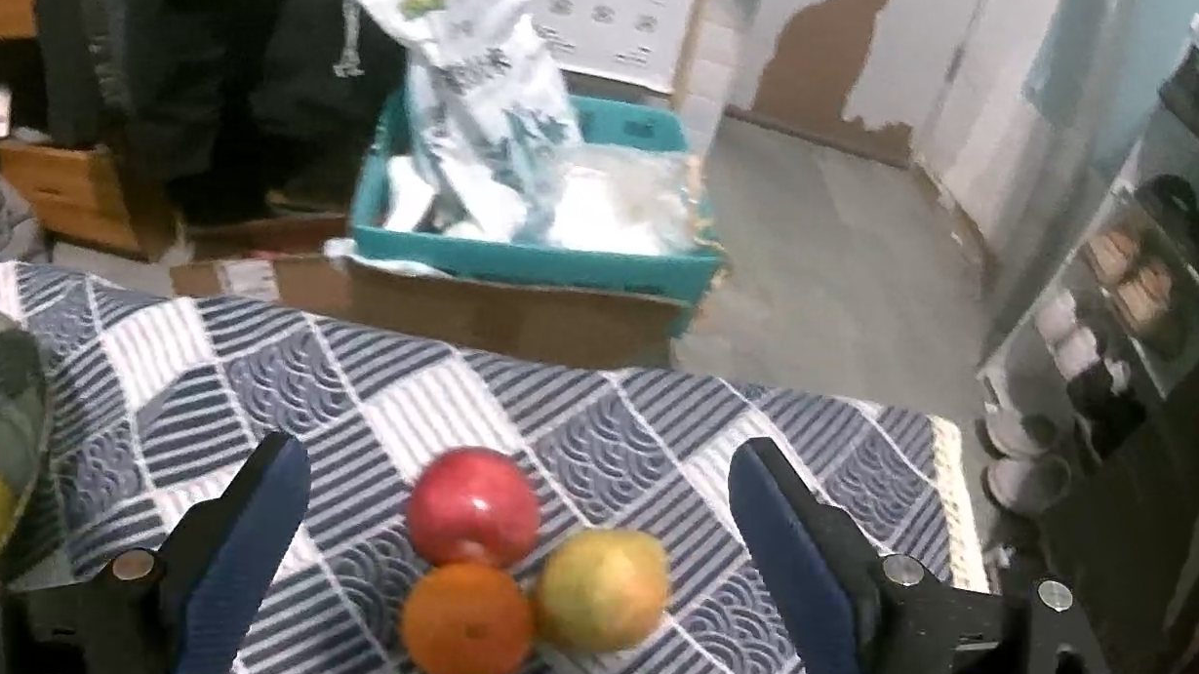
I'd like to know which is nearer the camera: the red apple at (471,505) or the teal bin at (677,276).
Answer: red apple
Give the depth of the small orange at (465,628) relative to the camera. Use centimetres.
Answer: 24.7
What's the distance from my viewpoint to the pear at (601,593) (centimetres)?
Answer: 26.3
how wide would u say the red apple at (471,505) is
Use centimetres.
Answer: 6.6
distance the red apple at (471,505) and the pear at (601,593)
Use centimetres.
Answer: 7.8
